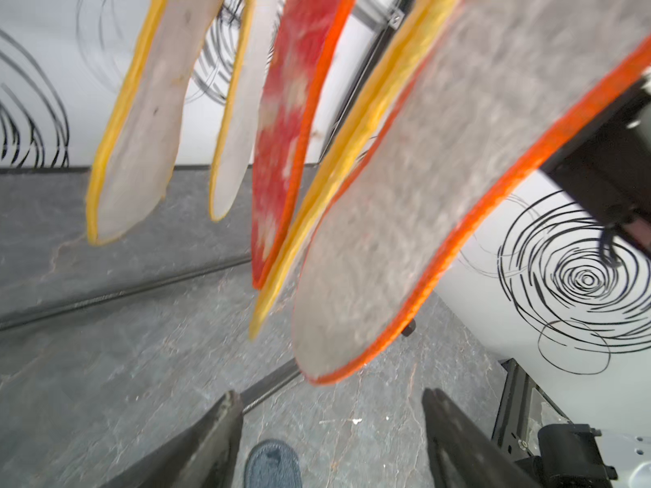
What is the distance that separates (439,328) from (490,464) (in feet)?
1.978

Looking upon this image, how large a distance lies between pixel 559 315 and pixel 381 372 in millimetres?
443

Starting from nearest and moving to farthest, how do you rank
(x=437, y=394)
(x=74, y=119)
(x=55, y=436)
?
(x=437, y=394), (x=55, y=436), (x=74, y=119)

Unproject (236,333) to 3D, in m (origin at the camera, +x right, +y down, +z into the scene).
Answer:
(-0.123, 0.116, 0.381)

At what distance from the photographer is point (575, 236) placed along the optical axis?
54.1 cm

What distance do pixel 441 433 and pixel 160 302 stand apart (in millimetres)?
376

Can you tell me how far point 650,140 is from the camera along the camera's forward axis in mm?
165

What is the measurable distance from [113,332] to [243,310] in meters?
0.151

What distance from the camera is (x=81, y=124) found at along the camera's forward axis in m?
0.435

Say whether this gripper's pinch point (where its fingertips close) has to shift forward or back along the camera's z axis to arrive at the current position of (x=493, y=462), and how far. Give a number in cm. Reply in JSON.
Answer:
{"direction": "back", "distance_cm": 3.5}

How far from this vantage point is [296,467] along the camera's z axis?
30.9 cm

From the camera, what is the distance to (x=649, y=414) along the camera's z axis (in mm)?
519

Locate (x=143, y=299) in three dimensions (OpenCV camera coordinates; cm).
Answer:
(-23.1, 6.7, 35.2)

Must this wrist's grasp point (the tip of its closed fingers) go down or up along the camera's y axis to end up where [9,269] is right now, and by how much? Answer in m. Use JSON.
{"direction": "up", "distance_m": 0.025}

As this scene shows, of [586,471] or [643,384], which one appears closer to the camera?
[586,471]

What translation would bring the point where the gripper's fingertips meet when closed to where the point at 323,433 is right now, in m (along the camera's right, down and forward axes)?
(-0.004, 0.177, 0.253)

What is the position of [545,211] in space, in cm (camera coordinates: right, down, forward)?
(46.7, -6.4, 56.4)

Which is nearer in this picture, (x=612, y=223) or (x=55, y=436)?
(x=612, y=223)

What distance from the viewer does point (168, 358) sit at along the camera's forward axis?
12.71 inches

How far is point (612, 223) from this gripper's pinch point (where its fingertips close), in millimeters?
215

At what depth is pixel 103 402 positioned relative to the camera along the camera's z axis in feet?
0.896

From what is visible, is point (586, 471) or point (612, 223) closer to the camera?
point (612, 223)

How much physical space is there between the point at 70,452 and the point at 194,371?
11.3 centimetres

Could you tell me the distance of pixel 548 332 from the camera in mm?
601

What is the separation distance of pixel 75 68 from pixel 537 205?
837 mm

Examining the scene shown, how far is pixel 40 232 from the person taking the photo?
0.347 m

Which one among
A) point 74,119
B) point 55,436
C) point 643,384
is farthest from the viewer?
point 643,384
